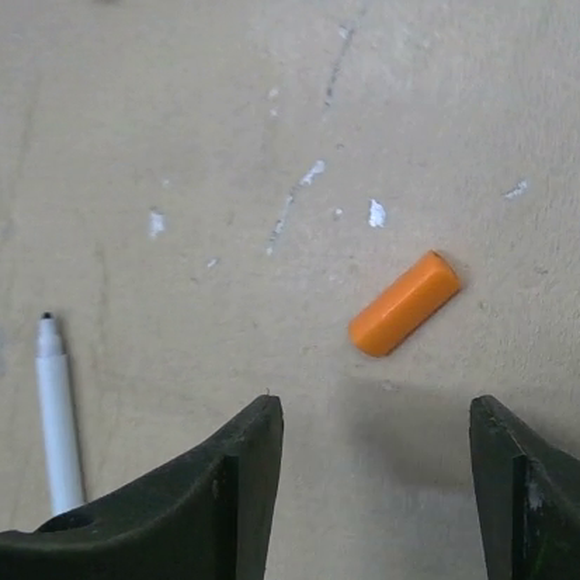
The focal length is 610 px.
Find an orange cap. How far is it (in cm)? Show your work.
Location: (426, 287)
Edge pixels: (358, 347), (449, 265)
Apparent span = sqrt((449 - 358)^2 + (347 - 265)^2) = 122 px
Physical span ≈ 3.2 cm
Depth = focal length * physical span / apparent span = 610 * 3.2 / 122 = 16.0 cm
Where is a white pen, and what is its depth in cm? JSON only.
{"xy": [66, 492], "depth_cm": 20.6}
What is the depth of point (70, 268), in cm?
19.7
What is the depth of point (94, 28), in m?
0.183
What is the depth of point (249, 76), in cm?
16.9
